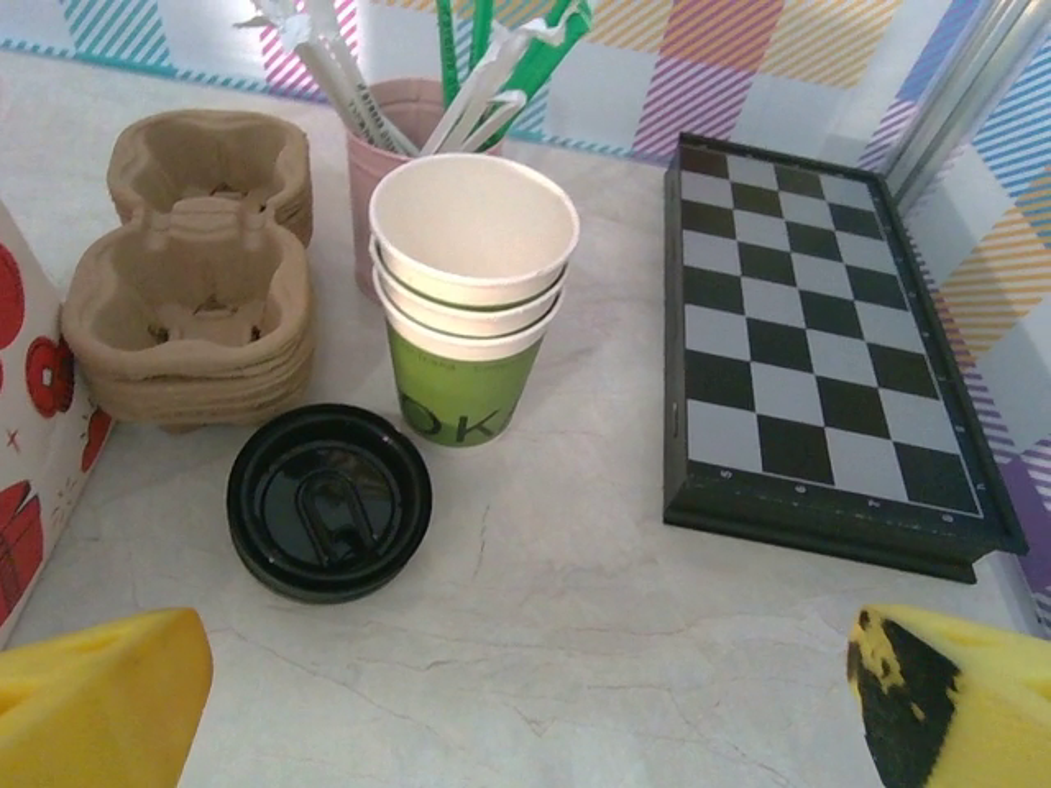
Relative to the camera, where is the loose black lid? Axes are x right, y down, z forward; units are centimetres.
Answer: -8.9, 5.0, 30.8
